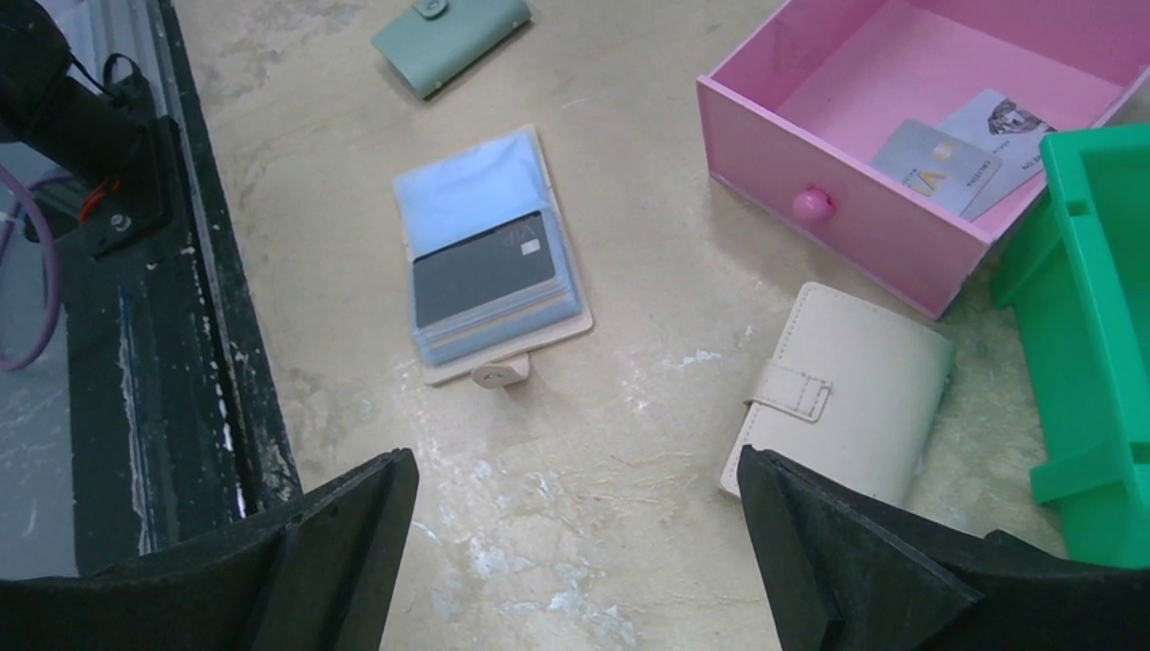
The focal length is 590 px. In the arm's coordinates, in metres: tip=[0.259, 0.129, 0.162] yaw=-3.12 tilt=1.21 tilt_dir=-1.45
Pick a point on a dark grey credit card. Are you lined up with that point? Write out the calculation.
Dark grey credit card: pixel (486, 266)
Going straight down, the gripper lands at: (660, 546)
Offset right in the picture ~ -0.088 m
Offset up in the picture ~ 0.154 m
Picture right, in the arm's axes = (cos(yaw), sin(yaw)) = (cos(-3.12), sin(-3.12)) = (-1.000, -0.022)
Picture up, in the arm's axes = (-sin(yaw), cos(yaw)) = (0.022, -1.000)
Move = offset right * picture right + offset up * picture up = -0.088 * (-1.000, -0.022) + 0.154 * (0.022, -1.000) = (0.091, -0.152) m
Goal = tip + move = (0.259, 0.129) + (0.091, -0.152) = (0.350, -0.023) m
Length of the move = sqrt(0.091**2 + (-0.152)**2) = 0.177 m
Lined up (within 0.02 m)? 0.177 >= 0.02, so no
